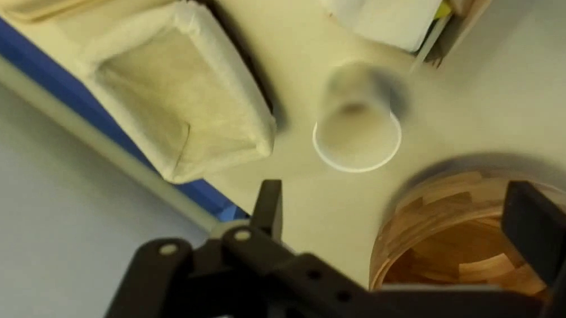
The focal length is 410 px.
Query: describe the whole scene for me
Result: The camera looks down at a light-coloured table with a cream fabric-looking basket, a white cup and a round wooden bowl on it. Part of a box with something white in it shows at the top right, and a blue strip runs along the table's edge on the left. Black gripper parts cover some of the bottom of the view.
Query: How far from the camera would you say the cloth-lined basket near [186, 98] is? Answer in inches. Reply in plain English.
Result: Roughly 20.3 inches.
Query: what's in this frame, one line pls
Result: A wrist camera view of a pale tabletop holding a cream basket, a white cup and a wooden bowl, with black gripper parts at the bottom.
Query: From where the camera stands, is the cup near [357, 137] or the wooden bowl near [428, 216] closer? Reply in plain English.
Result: The wooden bowl is closer.
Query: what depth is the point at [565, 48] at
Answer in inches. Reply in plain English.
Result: Maybe 17.0 inches.
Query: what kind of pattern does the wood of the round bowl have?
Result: It has a patchwork of lighter and darker wood pieces.
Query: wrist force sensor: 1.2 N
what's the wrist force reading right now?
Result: The wrist force sensor reads 1.2 N.
